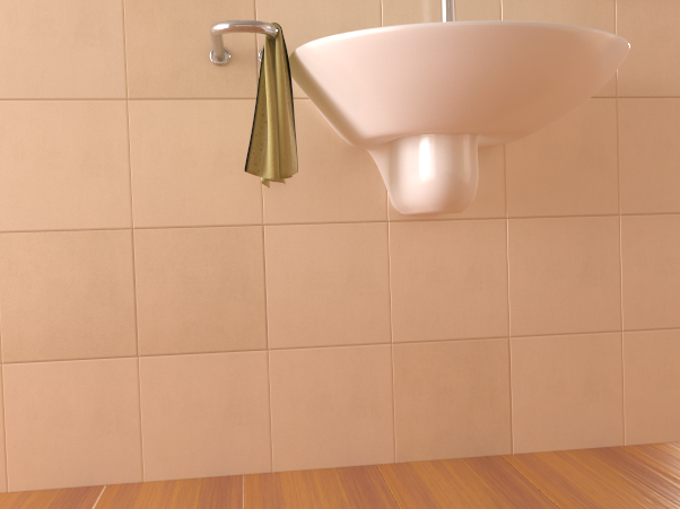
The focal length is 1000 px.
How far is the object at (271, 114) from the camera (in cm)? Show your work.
Endpoints: (275, 24), (275, 181)
Real span: about 30.7 cm
Apparent span = 181 - 24 = 157 px
Depth = focal length * real span / apparent span = 1000 * 30.7 / 157 = 195.5 cm
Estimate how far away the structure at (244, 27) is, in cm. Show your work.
Endpoints: (210, 59), (274, 24)
Real span: about 14.2 cm
Apparent span = sqrt((274 - 210)^2 + (59 - 24)^2) = 73 px
Depth = focal length * real span / apparent span = 1000 * 14.2 / 73 = 194.5 cm
